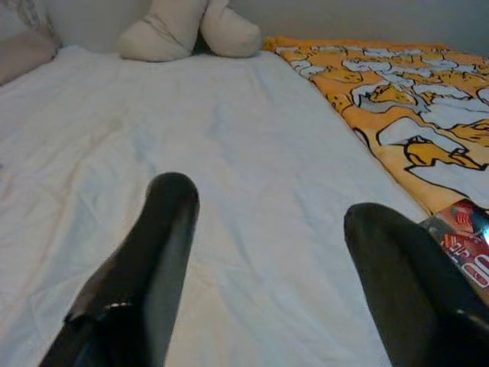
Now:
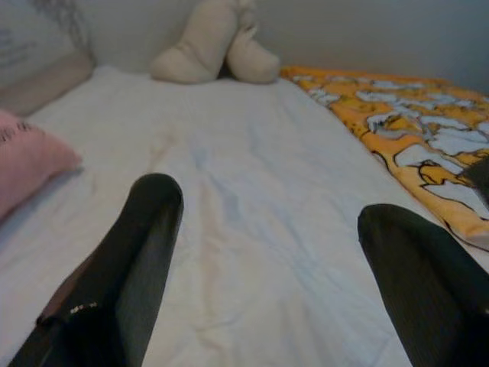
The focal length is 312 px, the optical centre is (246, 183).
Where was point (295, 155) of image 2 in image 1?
[261, 137]
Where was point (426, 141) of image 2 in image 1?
[418, 114]
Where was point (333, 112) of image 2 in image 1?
[315, 85]
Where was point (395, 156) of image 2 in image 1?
[379, 133]
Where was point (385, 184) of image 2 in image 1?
[363, 168]
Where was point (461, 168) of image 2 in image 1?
[456, 144]
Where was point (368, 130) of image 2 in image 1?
[352, 103]
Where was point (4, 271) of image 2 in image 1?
out of view
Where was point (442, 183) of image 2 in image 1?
[432, 164]
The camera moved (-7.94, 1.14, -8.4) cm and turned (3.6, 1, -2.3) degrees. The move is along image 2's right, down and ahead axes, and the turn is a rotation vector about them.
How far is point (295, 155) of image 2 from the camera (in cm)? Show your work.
In image 1: (261, 137)
Lens distortion: small
With the camera's turn undone = (261, 137) rotated by (-3.6, -1, 2.3) degrees = (257, 157)
Disparity in x = 257 − 295 = -38 px
Pixels from centre = 257 − 246 = 11 px
Depth = (focal length × move right − pixels from centre × move ahead) / disparity = (312 × (-7.94) − 11 × (-8.4)) / (-38) = (-2477.28 − (-92.4)) / (-38) = -2384.88 / (-38) = 62.8 cm
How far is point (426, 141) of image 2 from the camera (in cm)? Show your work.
In image 1: (418, 114)
Lens distortion: small
With the camera's turn undone = (418, 114) rotated by (-3.6, -1, 2.3) degrees = (411, 142)
Disparity in x = 411 − 426 = -15 px
Pixels from centre = 411 − 246 = 165 px
Depth = (focal length × move right − pixels from centre × move ahead) / disparity = (312 × (-7.94) − 165 × (-8.4)) / (-15) = (-2477.28 − (-1386)) / (-15) = -1091.28 / (-15) = 72.8 cm
